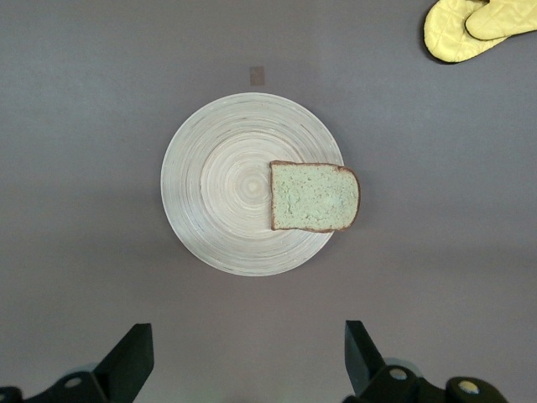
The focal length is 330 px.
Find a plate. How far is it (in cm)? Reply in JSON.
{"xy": [215, 175], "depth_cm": 55.3}
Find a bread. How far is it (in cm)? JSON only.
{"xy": [315, 196], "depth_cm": 51.6}
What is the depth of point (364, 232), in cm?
57.7
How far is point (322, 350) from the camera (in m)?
0.621
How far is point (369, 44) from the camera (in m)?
0.516
